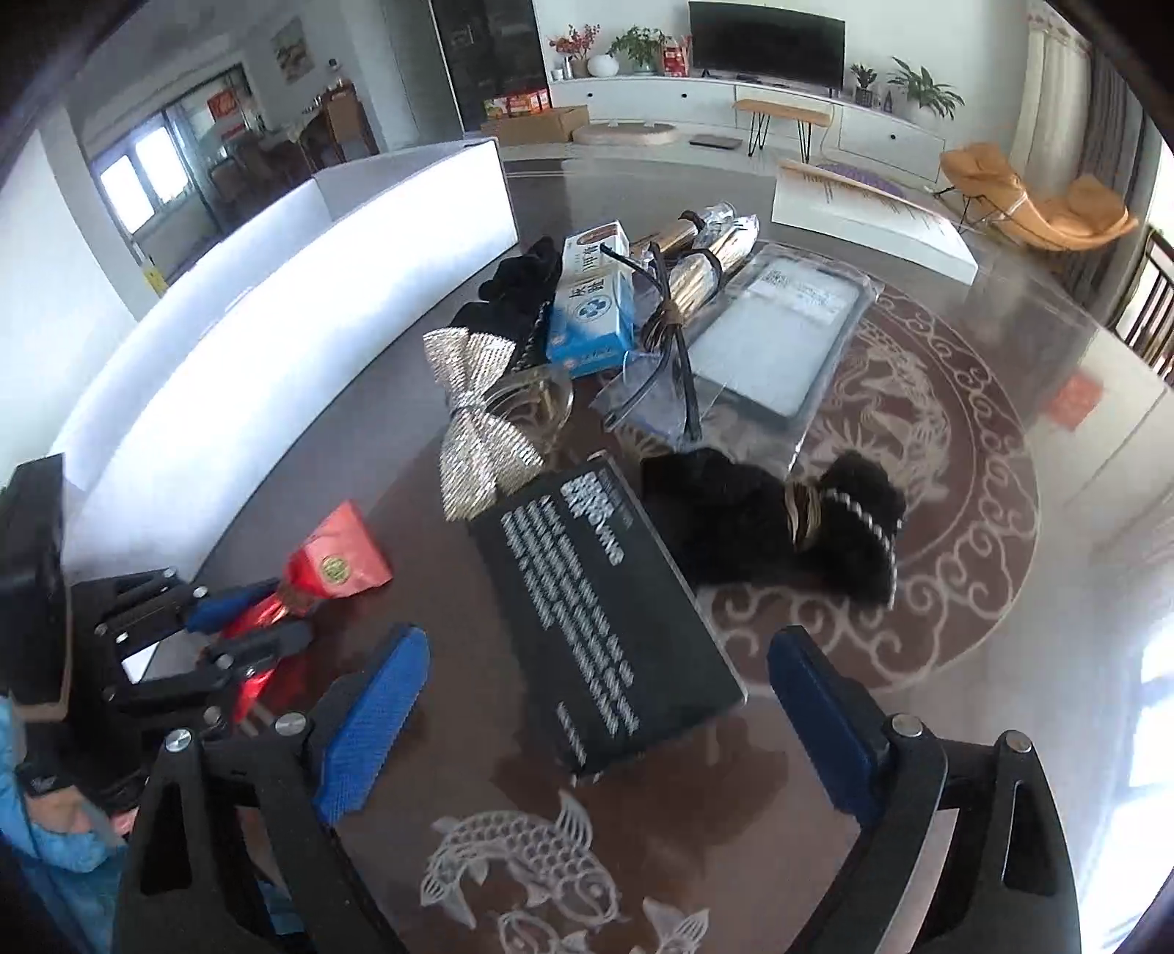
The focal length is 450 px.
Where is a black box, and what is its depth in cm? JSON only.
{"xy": [602, 610], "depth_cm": 14.1}
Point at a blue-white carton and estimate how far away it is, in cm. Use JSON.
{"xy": [595, 307], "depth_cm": 22.7}
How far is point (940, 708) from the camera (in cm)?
13.3
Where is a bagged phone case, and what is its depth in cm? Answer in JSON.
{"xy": [778, 339], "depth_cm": 22.9}
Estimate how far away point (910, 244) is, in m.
0.280
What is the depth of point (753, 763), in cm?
13.9
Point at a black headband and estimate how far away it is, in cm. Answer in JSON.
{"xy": [673, 346], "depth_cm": 19.9}
